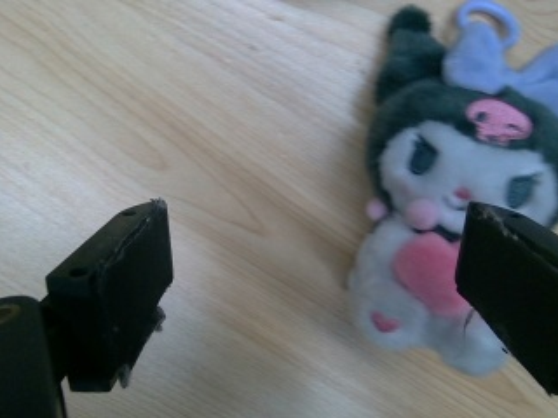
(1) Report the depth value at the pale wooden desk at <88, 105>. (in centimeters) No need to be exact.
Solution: Looks like 15 cm.
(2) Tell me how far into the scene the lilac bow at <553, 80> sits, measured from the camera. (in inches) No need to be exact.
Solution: 5 in or so.
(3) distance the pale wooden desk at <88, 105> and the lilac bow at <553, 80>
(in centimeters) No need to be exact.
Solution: Straight line: 18 cm.
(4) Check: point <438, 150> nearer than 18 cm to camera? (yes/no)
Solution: yes
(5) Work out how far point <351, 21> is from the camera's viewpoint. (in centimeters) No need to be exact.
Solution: It's roughly 16 cm from the lens.
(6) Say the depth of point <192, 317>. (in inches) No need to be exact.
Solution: Close to 6 in.
